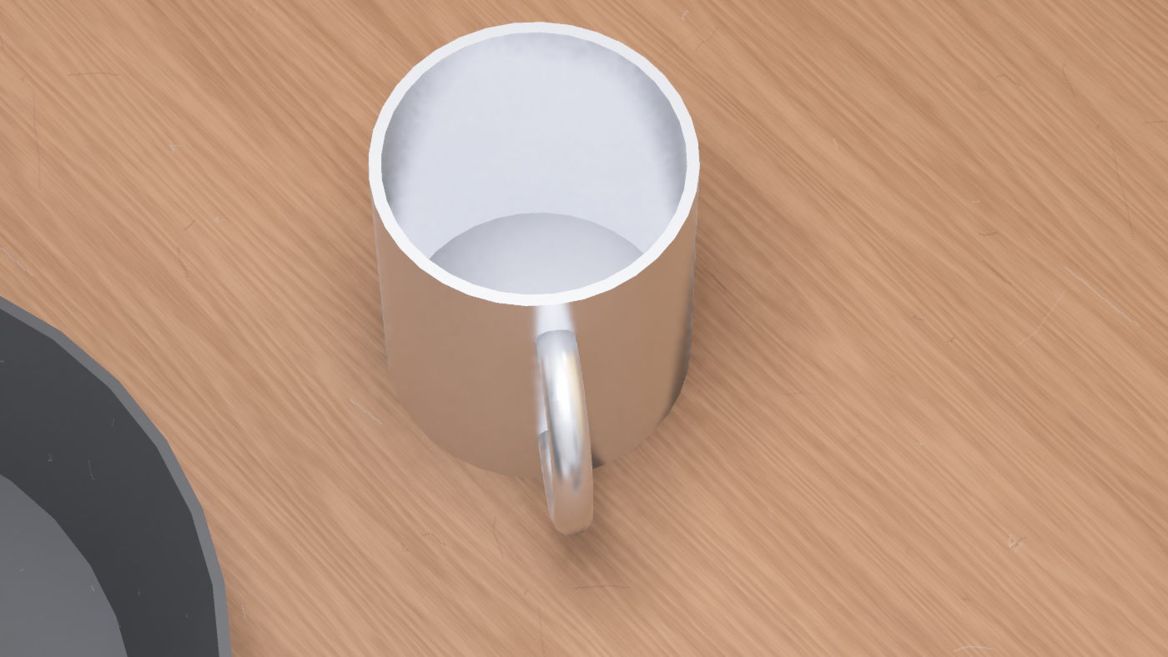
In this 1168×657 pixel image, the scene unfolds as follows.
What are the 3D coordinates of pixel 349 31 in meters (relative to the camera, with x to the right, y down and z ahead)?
(-0.065, -0.082, 1.061)

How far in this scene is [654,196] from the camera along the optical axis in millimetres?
990

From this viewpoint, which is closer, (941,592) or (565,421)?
(565,421)

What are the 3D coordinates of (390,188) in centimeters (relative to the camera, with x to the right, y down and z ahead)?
(-4.8, -3.5, 96.1)

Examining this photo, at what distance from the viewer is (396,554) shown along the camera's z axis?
98.5 centimetres

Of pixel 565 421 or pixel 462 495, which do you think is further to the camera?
pixel 462 495

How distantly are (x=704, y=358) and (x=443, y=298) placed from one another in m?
0.110

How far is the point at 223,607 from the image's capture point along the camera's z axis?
926 millimetres

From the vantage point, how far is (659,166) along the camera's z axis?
974 mm

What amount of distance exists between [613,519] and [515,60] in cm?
12.2

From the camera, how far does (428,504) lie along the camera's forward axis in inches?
39.04

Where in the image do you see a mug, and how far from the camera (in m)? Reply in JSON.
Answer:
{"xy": [536, 212], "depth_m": 1.028}

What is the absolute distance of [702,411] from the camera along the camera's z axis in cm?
100.4

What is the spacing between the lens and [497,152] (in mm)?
998

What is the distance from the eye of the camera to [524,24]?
0.952 metres

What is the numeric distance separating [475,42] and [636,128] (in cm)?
5.0

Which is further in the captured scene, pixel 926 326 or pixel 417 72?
pixel 926 326

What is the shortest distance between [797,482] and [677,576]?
0.041m
